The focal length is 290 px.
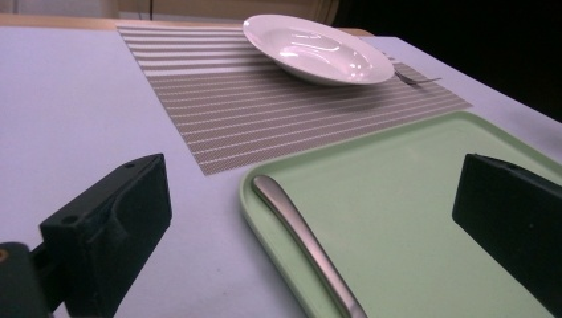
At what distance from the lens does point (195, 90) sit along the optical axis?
0.983 feet

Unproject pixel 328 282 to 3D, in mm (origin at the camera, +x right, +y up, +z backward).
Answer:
(27, -71, -164)

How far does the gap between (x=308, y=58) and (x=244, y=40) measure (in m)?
0.102

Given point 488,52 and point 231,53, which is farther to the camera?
point 488,52

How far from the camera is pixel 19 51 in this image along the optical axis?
0.278 m

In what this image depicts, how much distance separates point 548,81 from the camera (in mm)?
900

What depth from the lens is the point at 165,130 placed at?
24.2 centimetres

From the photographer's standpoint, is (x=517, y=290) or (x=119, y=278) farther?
(x=517, y=290)

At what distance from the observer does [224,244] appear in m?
0.176

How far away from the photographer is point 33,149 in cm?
19.7

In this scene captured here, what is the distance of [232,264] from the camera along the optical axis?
0.548 ft

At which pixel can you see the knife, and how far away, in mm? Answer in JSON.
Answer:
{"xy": [302, 235], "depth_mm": 183}

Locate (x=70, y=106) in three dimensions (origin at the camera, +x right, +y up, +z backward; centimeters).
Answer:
(-17.4, 4.4, -23.6)

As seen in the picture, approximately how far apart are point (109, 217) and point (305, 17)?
6.863 ft

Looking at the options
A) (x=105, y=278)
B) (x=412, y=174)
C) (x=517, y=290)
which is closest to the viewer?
(x=105, y=278)

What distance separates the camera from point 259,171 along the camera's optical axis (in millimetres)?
216

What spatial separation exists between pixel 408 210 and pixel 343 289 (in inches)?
4.17

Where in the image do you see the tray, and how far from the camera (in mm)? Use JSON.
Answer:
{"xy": [424, 192], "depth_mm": 256}

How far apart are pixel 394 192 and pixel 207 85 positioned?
8.60 inches
